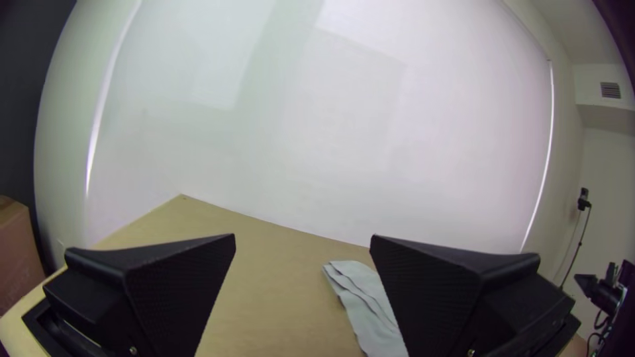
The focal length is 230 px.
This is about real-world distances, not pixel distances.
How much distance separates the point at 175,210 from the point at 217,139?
0.204 meters

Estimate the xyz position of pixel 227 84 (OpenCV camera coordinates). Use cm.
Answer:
(-22.2, -23.8, 50.6)

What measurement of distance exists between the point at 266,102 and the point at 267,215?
284 mm

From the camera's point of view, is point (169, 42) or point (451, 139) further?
point (451, 139)

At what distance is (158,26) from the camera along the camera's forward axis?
44.1 cm

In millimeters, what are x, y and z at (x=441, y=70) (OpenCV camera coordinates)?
(387, -334, 575)

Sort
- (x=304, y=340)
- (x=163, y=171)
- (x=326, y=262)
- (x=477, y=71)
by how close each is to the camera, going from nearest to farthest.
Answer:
(x=304, y=340), (x=326, y=262), (x=163, y=171), (x=477, y=71)

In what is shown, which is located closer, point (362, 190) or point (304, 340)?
point (304, 340)

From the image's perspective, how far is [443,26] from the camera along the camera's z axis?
550 mm

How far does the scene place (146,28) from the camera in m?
0.433

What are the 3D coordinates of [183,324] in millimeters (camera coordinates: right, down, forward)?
(-43, 48, 54)

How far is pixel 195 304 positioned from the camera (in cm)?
6.4

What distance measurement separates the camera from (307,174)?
1.861 ft

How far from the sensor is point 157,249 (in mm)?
57

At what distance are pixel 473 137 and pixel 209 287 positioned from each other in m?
0.808

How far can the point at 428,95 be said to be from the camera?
1.910ft

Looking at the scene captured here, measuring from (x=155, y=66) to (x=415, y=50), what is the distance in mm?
749

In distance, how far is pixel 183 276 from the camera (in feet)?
0.190

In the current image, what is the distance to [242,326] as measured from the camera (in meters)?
0.211

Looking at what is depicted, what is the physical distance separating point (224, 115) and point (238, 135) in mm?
63

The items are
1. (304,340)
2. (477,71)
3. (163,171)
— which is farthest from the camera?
(477,71)

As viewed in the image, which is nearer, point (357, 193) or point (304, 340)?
point (304, 340)

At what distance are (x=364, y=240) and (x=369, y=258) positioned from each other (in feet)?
0.282
